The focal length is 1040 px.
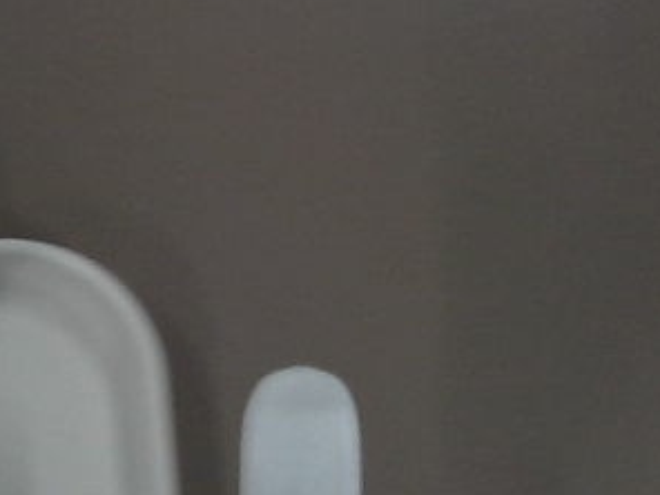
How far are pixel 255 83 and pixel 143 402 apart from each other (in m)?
0.076

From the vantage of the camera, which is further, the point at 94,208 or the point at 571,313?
the point at 571,313

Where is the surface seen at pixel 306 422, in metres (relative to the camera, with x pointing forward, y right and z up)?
(0.224, -0.005, -0.038)

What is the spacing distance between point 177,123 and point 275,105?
2.3cm

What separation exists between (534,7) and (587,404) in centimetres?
9.5

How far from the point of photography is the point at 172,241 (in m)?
0.228

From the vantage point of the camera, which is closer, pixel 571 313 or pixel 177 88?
pixel 177 88

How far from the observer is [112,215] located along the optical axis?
225 mm

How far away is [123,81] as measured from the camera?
0.745ft

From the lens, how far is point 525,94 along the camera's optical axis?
0.826 feet

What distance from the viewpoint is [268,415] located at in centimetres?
22.5

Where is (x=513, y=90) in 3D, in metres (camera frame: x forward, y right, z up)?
(0.251, 0.043, 0.037)

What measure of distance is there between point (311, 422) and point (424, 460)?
32 mm

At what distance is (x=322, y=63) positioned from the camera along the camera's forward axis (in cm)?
23.9

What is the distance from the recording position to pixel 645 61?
0.260 metres

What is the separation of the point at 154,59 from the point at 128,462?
0.089 meters

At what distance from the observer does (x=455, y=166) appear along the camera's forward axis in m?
0.246

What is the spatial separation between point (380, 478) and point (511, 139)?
8.5 cm

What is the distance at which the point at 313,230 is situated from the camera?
236mm

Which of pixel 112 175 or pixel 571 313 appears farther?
pixel 571 313

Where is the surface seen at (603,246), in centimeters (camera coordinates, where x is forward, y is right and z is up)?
(25.5, 6.5, 0.0)
